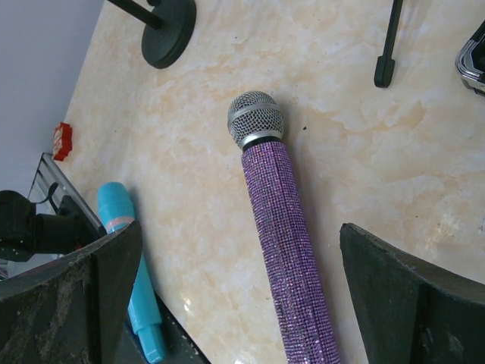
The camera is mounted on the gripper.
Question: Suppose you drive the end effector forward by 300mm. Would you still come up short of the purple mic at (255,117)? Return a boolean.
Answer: false

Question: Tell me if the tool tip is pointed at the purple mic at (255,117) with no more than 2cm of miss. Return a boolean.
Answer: false

